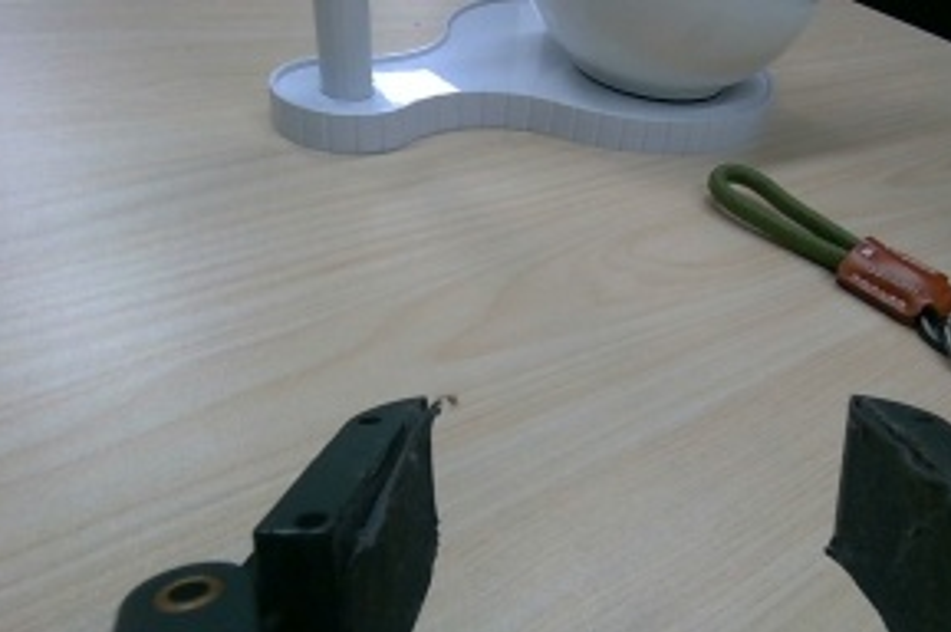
1. What's the z-distance of the orange leather tag at (x=880, y=271) from the camera?
A: 25.0 cm B: 113.8 cm C: 53.3 cm D: 243.0 cm
A
2. Give the true size of the orange leather tag at (x=880, y=271) along its longest axis.
A: 1.8 cm B: 3.9 cm
B
